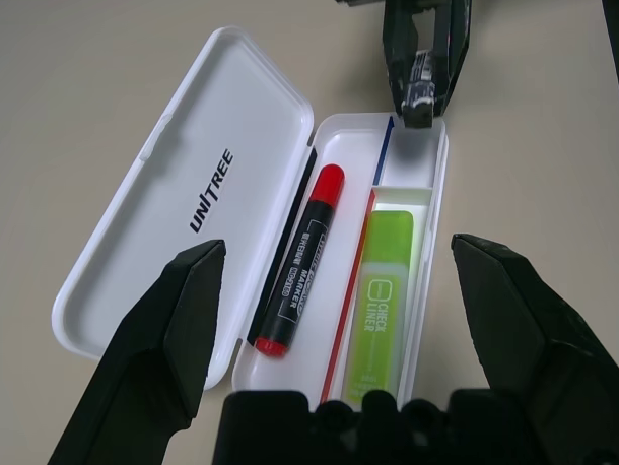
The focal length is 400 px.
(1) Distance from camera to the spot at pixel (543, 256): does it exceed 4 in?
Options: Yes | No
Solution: Yes
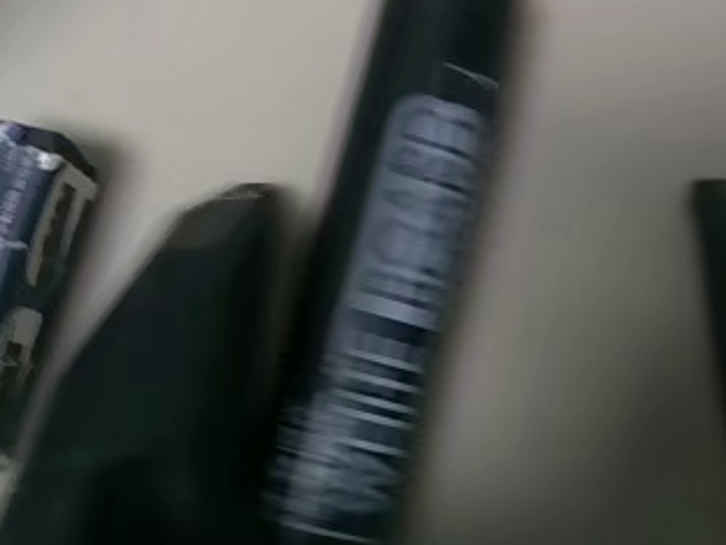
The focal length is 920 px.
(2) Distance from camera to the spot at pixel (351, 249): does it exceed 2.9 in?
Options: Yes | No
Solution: Yes
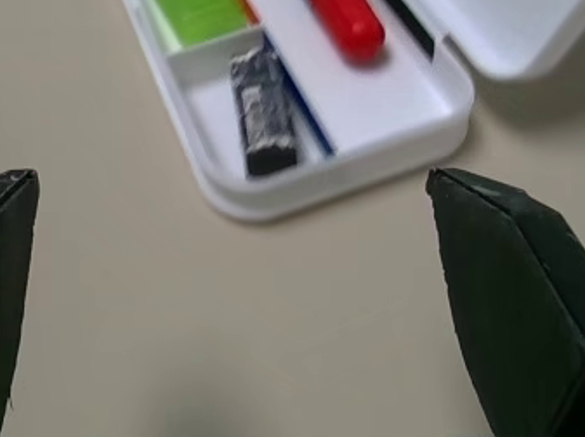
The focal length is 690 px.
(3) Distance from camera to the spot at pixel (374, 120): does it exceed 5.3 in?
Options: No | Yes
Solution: Yes
